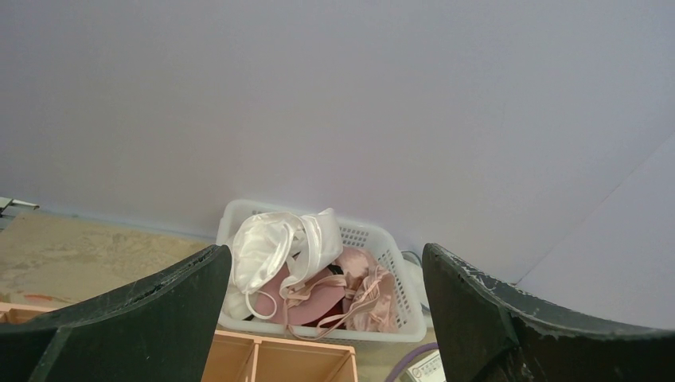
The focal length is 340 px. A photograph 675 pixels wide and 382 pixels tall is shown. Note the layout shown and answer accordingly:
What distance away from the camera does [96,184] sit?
1.901 feet

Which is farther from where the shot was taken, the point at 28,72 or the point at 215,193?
the point at 215,193

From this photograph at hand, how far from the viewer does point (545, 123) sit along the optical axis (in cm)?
63.8

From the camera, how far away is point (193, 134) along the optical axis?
1.808 ft

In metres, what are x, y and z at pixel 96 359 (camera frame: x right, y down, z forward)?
(-0.049, 0.033, 0.067)

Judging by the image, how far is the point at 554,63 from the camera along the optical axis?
56.3cm

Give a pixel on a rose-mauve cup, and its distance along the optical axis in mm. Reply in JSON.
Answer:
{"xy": [314, 306], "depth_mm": 506}

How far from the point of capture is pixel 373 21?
0.48m

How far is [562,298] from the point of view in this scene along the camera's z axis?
2.792ft

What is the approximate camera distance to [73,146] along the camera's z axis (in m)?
0.53

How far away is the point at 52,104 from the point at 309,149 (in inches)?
14.99

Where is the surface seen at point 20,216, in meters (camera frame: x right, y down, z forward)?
(-0.529, 0.035, 0.557)

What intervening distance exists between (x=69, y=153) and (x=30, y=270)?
184 millimetres

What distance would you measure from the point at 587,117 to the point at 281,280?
63.4 cm

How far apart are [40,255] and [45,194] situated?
0.385 feet

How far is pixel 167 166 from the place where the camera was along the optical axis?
0.58 m

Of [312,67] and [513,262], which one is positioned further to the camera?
[513,262]

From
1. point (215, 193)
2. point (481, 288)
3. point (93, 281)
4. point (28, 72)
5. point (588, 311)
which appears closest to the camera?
point (481, 288)
